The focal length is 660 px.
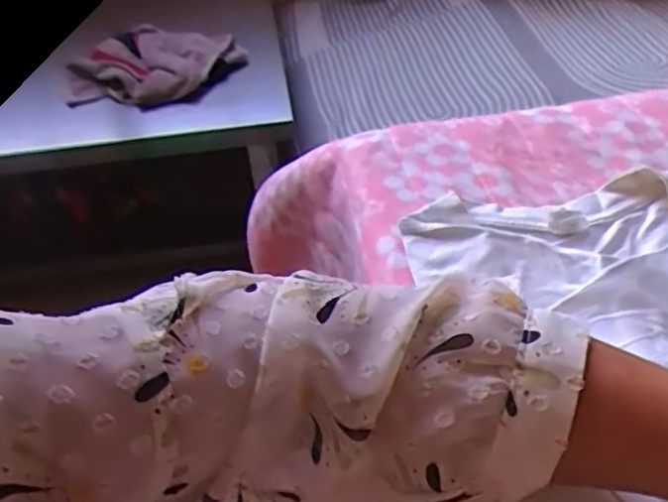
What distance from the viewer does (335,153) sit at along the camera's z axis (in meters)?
0.57

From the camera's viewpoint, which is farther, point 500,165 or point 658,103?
point 658,103

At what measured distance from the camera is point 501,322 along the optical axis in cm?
27.5

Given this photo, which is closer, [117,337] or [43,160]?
[117,337]

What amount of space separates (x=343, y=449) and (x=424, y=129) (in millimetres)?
336

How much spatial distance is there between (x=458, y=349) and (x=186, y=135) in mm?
871

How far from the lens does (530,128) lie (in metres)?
0.55

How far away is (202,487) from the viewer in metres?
0.28

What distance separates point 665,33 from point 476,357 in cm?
112.3

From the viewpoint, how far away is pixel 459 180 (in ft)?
1.63

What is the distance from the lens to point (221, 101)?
1.11 m

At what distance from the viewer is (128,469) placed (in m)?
0.24

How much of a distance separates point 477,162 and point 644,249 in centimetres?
14.5

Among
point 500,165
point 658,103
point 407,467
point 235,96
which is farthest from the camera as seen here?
point 235,96

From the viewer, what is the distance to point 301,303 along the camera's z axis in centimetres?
29.0

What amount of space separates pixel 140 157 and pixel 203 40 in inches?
10.05

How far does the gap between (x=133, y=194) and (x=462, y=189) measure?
1037 millimetres

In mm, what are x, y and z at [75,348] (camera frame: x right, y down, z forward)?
(-97, 37, 247)

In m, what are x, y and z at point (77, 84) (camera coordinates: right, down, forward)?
(-0.444, -0.287, 1.136)

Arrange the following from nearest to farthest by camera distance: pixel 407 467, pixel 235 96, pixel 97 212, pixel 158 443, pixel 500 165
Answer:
pixel 158 443 < pixel 407 467 < pixel 500 165 < pixel 235 96 < pixel 97 212

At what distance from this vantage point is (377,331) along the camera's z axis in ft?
0.93

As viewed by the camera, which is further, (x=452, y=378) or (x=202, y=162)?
(x=202, y=162)

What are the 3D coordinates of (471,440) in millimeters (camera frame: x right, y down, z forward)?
(55, 76, 262)
